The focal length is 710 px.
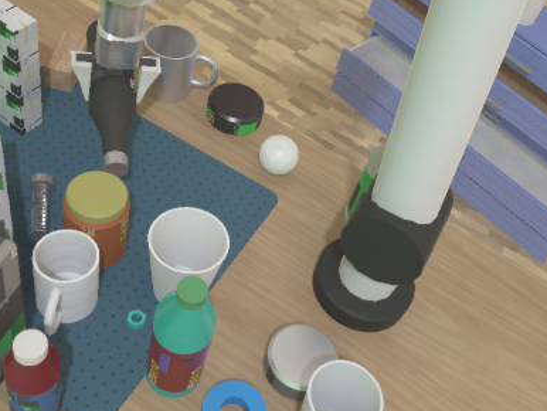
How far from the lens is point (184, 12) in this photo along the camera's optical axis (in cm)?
225.6

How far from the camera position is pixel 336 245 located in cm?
93.2

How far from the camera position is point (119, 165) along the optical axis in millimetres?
863

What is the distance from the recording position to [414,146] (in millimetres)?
693

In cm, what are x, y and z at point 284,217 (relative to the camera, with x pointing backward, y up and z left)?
(-98.8, -1.6, -1.5)

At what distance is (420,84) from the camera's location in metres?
0.651

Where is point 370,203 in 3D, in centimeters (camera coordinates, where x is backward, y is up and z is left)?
(-79.0, 0.3, -10.8)

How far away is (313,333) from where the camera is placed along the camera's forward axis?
84.4cm

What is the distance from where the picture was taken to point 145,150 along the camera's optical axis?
1.009 m

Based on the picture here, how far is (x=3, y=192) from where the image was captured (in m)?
0.800

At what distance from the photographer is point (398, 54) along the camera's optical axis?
2.127 metres
